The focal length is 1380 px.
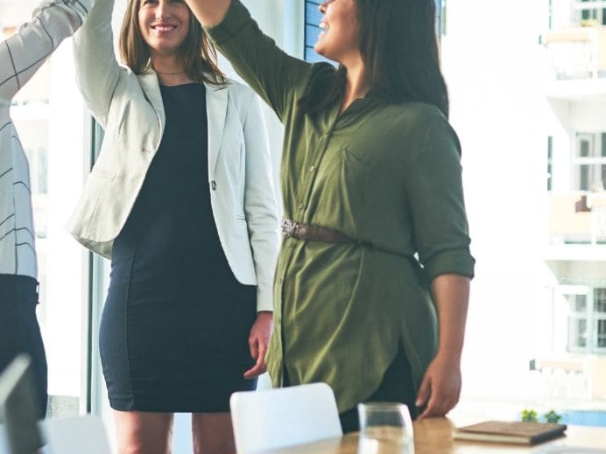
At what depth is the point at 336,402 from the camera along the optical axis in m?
2.86

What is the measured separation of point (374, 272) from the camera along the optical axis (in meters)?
2.79

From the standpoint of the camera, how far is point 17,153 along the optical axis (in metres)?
2.92

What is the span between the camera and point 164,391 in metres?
3.30

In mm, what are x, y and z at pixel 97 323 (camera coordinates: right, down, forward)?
(-763, 358, 5073)

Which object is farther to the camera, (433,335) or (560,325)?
(560,325)

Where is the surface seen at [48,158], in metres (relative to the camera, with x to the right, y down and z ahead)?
(-0.92, -0.25, 4.92)

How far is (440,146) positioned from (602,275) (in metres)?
2.55

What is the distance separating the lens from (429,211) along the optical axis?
279cm

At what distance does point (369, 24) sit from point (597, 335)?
105 inches

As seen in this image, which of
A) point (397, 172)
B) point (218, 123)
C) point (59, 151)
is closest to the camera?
point (397, 172)

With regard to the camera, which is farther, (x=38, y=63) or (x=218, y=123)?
(x=218, y=123)

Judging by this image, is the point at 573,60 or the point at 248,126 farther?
the point at 573,60

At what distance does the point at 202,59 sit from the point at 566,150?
2.17 m

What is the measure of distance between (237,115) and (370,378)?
0.97 metres

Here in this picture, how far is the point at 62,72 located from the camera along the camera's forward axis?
4951mm

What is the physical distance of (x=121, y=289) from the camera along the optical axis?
11.0 ft

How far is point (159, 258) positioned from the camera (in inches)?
131

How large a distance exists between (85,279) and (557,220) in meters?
1.78

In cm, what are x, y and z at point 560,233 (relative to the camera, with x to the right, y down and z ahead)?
(96, 3, 527)

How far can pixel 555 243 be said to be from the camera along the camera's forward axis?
5291mm

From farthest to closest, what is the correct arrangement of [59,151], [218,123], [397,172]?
[59,151], [218,123], [397,172]

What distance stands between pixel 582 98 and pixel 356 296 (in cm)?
269
